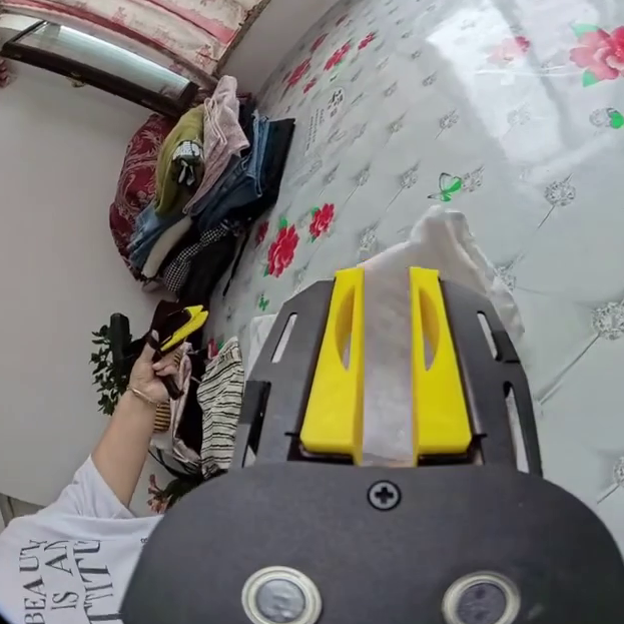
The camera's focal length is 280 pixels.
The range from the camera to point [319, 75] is 41.3 in.
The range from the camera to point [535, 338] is 10.2 in.
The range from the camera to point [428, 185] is 17.1 in.
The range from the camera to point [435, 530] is 1.6 in.
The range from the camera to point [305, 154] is 35.4 in.
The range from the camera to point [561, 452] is 8.2 in.
